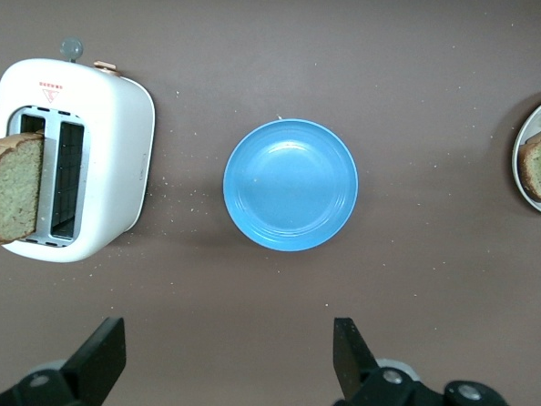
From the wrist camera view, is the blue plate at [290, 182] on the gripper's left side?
No
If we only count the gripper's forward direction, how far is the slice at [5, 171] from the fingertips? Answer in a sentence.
The forward offset of the slice at [5, 171] from the gripper's fingertips along the gripper's axis is 16.6 cm.
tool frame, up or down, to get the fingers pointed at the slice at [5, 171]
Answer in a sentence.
In the end effector's frame, pointing straight at the slice at [5, 171] requires the gripper to move up.
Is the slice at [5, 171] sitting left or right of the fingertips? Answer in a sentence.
To grasp the slice at [5, 171], the jaws have to slide left.
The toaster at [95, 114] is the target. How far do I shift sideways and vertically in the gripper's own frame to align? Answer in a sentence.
To center the toaster at [95, 114] on the tool axis, the gripper moves 15.4 cm to the left and 12.4 cm up.
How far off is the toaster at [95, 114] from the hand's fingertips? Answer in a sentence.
The toaster at [95, 114] lies roughly 29.1 cm from the fingertips.
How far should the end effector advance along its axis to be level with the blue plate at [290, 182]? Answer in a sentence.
Counting only the direction the gripper points, the blue plate at [290, 182] is ahead of the jaw tips by 37.7 cm.
